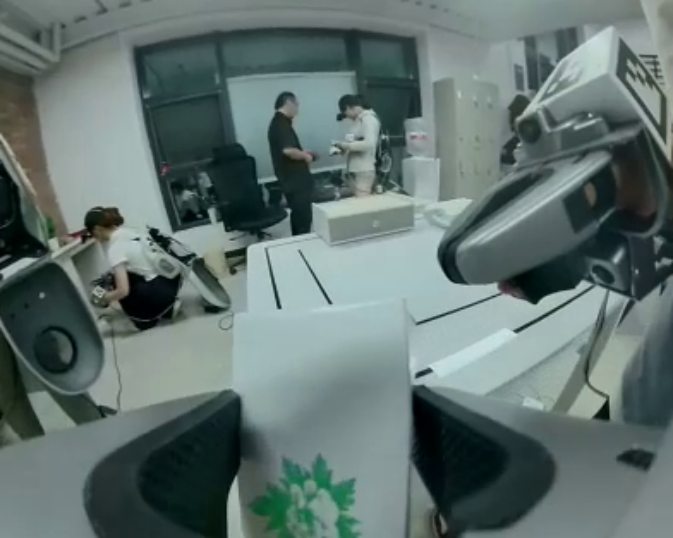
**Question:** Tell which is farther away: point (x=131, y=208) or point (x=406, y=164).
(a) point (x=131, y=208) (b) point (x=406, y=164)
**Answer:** (b)

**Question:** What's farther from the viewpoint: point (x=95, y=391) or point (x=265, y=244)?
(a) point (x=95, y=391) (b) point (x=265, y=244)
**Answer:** (a)

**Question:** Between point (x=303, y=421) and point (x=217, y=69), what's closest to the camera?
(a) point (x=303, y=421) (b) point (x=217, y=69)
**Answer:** (a)

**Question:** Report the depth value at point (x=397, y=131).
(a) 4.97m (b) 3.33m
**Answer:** (b)

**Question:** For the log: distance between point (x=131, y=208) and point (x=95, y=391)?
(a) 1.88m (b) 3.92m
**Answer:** (a)

